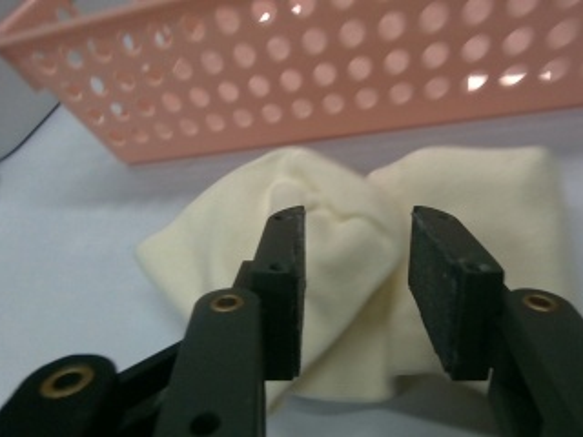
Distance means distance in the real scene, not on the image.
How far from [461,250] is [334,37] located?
10.7 cm

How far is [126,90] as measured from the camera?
0.188 meters

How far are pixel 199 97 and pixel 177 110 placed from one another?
0.60 inches

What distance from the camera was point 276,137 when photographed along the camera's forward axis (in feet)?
0.652

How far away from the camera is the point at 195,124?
0.200 meters

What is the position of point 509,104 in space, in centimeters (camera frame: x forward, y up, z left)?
(16.1, 4.9, -9.3)

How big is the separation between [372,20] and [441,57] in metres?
0.031

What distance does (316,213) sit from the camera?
4.62 inches

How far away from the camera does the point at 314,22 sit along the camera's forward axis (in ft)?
0.480

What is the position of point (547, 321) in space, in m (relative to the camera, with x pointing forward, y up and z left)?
(0.061, -0.017, -0.042)

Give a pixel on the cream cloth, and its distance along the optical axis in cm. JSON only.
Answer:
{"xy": [489, 199], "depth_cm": 10.3}

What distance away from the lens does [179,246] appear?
0.513ft

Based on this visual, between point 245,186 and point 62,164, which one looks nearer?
point 245,186

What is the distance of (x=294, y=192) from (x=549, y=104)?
4.65 inches

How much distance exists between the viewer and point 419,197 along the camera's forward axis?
0.390 feet

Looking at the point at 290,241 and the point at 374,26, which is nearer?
the point at 290,241

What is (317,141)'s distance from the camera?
0.198 meters

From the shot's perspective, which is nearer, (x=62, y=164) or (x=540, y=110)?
(x=540, y=110)
